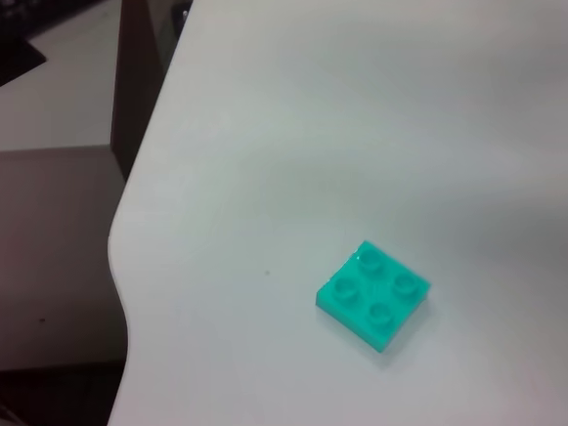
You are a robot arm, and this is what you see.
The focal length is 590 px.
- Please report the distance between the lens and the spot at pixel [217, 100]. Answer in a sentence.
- The camera is 28.5 cm from the spot at pixel [217, 100].
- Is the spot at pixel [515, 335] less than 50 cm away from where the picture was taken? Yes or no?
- yes
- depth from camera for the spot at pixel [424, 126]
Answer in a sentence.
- It's 27.3 cm away.
